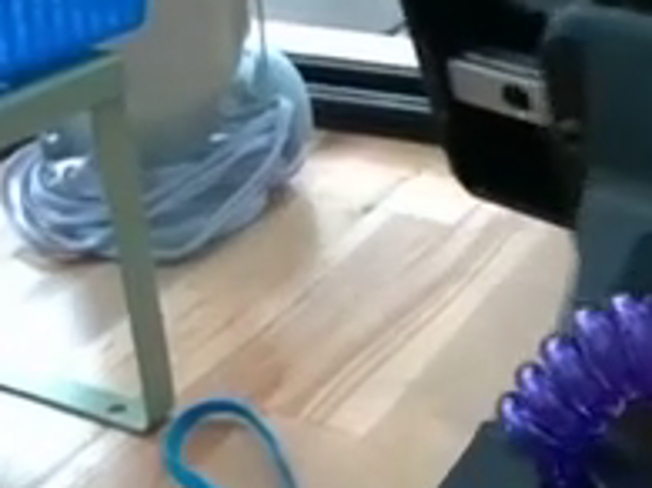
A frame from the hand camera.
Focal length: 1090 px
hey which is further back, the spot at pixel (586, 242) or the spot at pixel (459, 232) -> The spot at pixel (459, 232)
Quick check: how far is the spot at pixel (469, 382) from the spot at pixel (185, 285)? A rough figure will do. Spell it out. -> Fifteen centimetres
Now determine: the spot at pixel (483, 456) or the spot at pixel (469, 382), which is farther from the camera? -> The spot at pixel (469, 382)
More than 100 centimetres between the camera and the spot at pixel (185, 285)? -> No
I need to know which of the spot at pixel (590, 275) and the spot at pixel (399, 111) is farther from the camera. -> The spot at pixel (399, 111)
